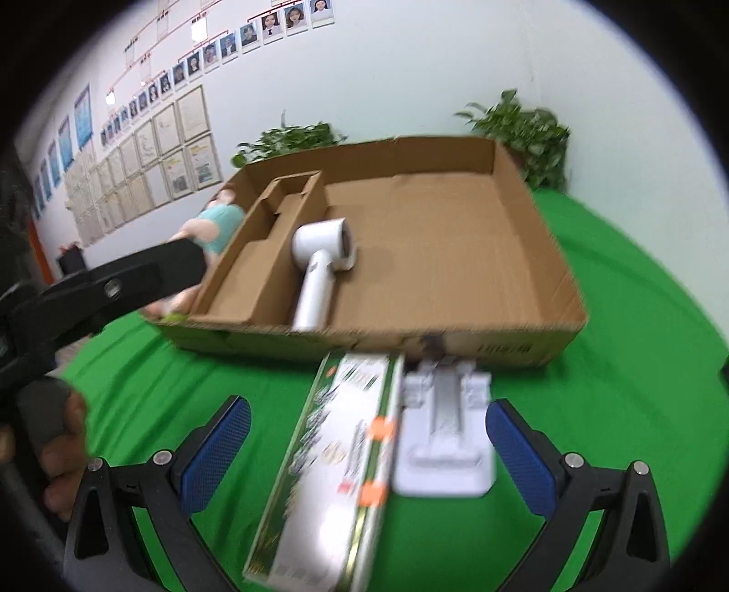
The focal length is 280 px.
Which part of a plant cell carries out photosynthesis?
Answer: The chloroplast
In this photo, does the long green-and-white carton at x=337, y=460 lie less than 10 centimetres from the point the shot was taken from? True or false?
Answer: False.
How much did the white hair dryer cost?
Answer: I can't tell its price from the photo.
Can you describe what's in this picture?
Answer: A gripper with blue pads is open over a green-covered table, facing a long green-and-white carton, a white plastic stand and an open cardboard box with a white hair dryer in it, with plants and wall displays behind.
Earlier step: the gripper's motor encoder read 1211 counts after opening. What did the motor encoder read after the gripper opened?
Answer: It read 1211 counts.
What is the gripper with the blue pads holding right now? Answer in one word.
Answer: Nothing
